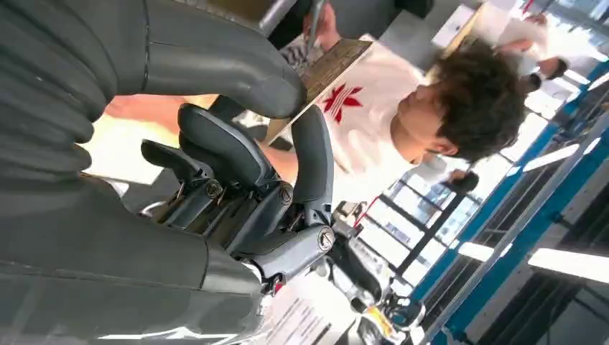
Q: Depth reading at the spot at (151, 173)?
A: roughly 2.0 ft
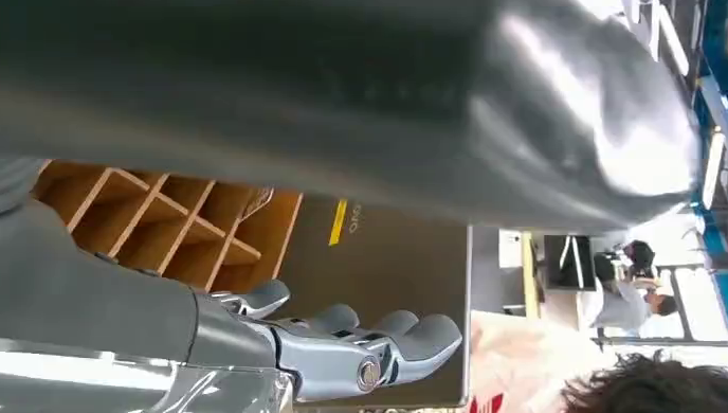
Q: Depth reading at the box located at (168, 222)?
A: roughly 0.9 ft
